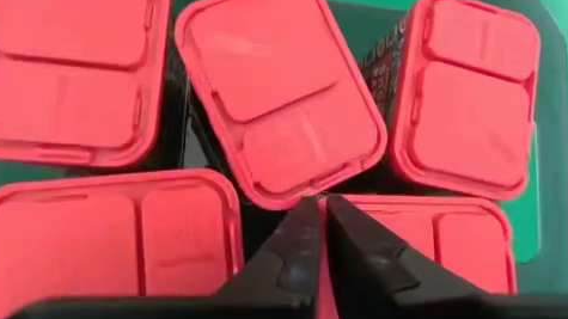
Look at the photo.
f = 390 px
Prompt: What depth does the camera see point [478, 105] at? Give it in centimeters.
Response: The depth is 11.0 cm.

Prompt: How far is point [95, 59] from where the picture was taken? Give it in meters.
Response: Point [95, 59] sits about 0.096 m away.

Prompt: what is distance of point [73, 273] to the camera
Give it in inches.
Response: Close to 3.6 in.

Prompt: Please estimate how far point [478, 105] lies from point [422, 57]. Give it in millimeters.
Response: About 22 mm apart.

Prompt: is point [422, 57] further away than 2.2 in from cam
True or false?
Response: true

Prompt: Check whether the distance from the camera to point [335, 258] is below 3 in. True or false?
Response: false

